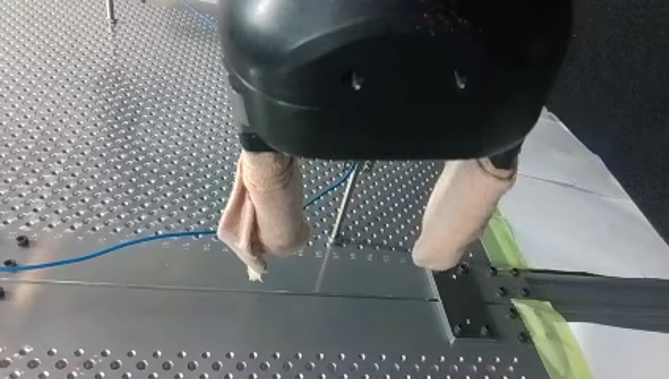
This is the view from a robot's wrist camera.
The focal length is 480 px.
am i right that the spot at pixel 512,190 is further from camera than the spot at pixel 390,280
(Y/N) Y
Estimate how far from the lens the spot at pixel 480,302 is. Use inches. Roughly 19.9 inches
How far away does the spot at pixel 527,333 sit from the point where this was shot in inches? Roughly 19.9 inches
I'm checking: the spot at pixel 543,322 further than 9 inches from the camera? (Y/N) Y
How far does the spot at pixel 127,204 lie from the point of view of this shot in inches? Roughly 20.8 inches
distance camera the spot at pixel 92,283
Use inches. Roughly 17.5 inches
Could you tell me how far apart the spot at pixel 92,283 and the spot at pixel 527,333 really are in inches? Roughly 17.1 inches
